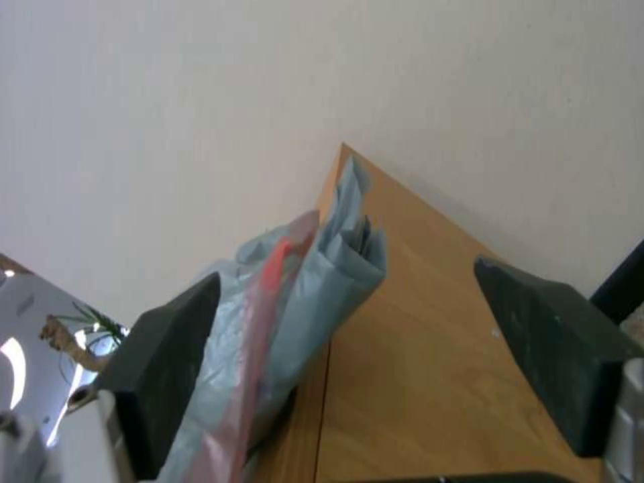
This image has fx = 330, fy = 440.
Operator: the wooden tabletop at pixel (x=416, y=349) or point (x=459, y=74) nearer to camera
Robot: the wooden tabletop at pixel (x=416, y=349)
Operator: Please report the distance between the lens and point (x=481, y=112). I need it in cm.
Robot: about 43.1 centimeters
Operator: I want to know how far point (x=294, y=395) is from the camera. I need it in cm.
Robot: about 14.7 centimeters
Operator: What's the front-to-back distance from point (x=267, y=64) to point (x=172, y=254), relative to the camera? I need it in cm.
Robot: about 11.6 centimeters
